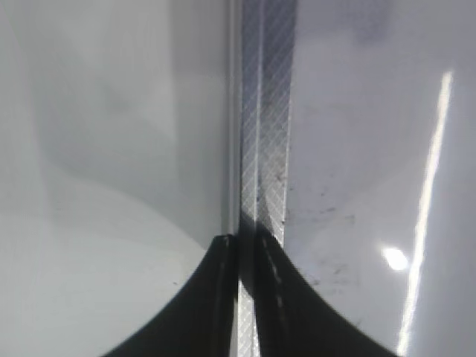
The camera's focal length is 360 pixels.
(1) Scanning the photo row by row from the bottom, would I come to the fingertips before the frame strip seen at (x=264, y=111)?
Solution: yes
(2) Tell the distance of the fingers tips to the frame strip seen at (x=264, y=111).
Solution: 5.0 centimetres
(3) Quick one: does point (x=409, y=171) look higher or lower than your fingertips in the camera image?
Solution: higher
